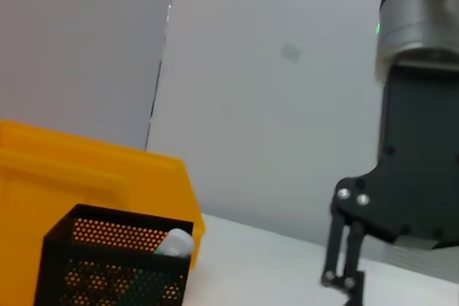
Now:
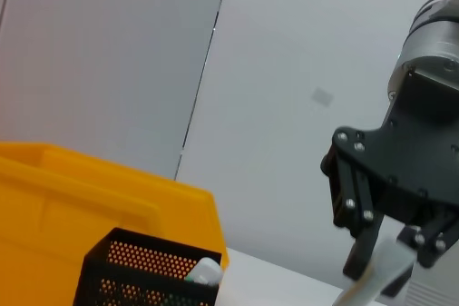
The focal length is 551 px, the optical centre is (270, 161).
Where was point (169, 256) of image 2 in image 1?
[138, 229]
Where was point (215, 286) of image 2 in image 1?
[187, 257]
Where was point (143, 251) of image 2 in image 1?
[110, 226]
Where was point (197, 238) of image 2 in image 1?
[169, 207]
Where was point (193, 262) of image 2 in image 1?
[164, 234]
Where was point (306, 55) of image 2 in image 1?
[270, 12]
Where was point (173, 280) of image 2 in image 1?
[143, 254]
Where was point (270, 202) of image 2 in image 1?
[244, 165]
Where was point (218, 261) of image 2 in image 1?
[189, 231]
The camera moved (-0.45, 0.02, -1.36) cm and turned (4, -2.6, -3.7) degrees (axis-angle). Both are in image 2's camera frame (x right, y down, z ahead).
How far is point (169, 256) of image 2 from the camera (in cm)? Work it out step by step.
Match in image 1: (138, 229)
Lens distortion: small
Corrected for the turn = (138, 229) rotated by (-4, 2.6, 3.7) degrees = (158, 260)
Shift in x = 158 - 169 = -11 px
Pixels from centre = 158 - 270 = -112 px
Depth = (focal length · move right - pixels from centre · move ahead) / shift = (551 · (-0.45) - (-112) · (-1.36)) / (-11) = (-247.95 - 152.32) / (-11) = -400.27 / (-11) = 36.4 cm
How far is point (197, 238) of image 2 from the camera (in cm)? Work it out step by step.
Match in image 1: (169, 207)
Lens distortion: small
Corrected for the turn = (169, 207) rotated by (-4, 2.6, 3.7) degrees = (190, 240)
Shift in x = 190 - 197 = -7 px, too small to triangulate
Depth ≈ 53.1 cm
